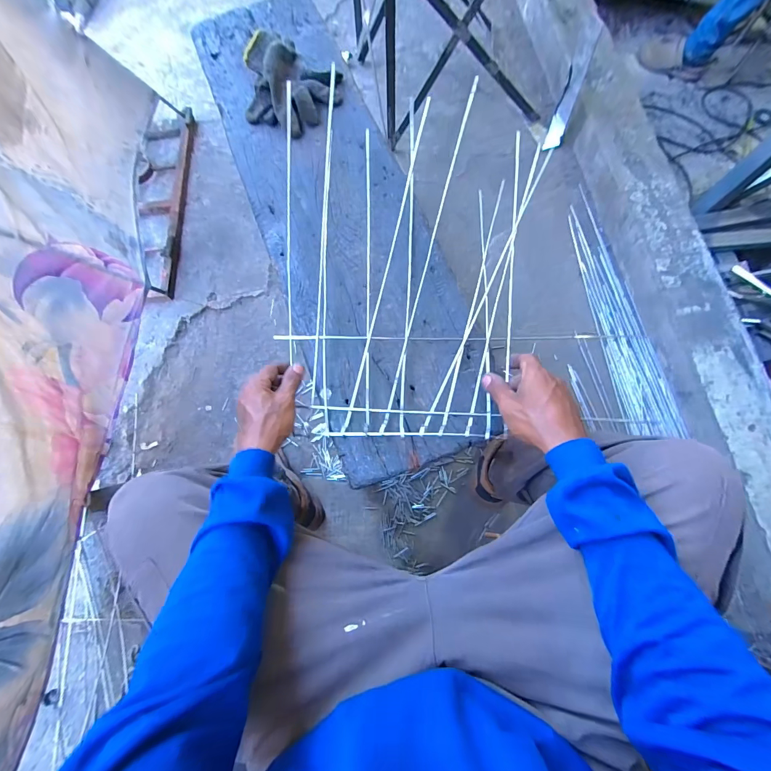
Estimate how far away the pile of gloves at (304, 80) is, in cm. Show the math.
Edge pixels: (292, 42), (292, 138)
True size ≈ 16.5 cm
Apparent size = 138 - 42 = 96 px
Focal length ≈ 360 px
Distance = focal length · true size / apparent size = 360 · 16.5 / 96 = 61.9 cm
